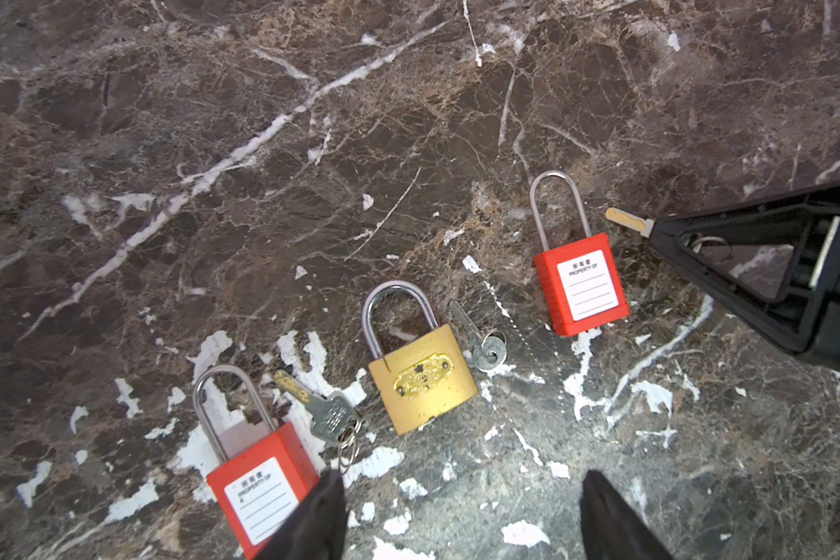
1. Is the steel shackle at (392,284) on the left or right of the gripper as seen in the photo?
left
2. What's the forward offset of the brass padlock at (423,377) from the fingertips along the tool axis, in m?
0.094m
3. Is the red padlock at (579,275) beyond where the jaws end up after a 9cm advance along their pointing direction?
yes
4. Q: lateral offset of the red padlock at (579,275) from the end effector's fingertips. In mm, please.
right 67mm
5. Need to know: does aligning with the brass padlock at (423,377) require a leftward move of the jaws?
yes
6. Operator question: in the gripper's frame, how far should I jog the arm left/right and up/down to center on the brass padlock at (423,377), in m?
left 0.017m, down 0.046m
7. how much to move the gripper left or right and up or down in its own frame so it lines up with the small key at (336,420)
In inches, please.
left 2.6in, down 2.8in
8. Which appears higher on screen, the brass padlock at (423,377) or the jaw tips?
the brass padlock at (423,377)
